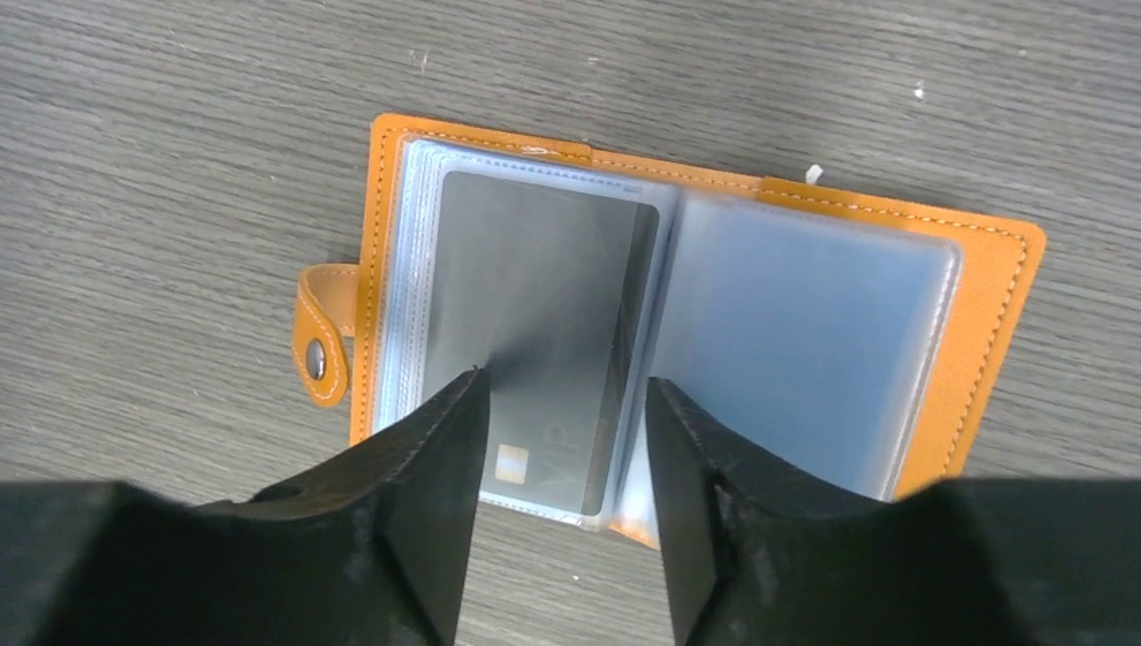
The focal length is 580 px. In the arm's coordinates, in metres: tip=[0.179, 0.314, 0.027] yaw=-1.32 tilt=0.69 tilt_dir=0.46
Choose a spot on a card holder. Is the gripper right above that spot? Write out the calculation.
Card holder: at (877, 292)
Spot straight below the gripper: (567, 381)
Gap right in the picture ≈ 0.075 m
Gap up in the picture ≈ 0.026 m
Picture right, in the arm's axes = (cos(yaw), sin(yaw)) = (cos(-1.32), sin(-1.32)) = (0.248, -0.969)
Picture up, in the arm's axes = (-sin(yaw), cos(yaw)) = (0.969, 0.248)
Move = gap right · picture right + gap up · picture up = 0.075 · (0.248, -0.969) + 0.026 · (0.969, 0.248) = (0.044, -0.066) m
Goal = tip + move = (0.179, 0.314) + (0.044, -0.066) = (0.223, 0.248) m
Length of the move = √(0.044² + (-0.066)²) = 0.079 m
Lined up (within 0.02 m)? 0.079 ≥ 0.02, so no
